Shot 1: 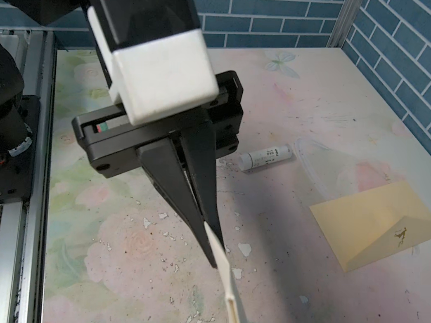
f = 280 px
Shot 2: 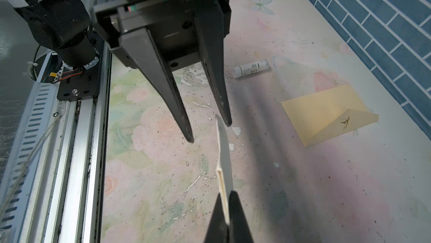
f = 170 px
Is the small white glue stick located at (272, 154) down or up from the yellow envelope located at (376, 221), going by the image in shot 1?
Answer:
Up
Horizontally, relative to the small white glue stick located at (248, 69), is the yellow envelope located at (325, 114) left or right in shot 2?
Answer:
Right
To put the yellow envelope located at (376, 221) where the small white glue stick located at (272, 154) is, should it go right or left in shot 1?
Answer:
Left
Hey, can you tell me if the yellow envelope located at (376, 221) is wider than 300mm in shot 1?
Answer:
Nope
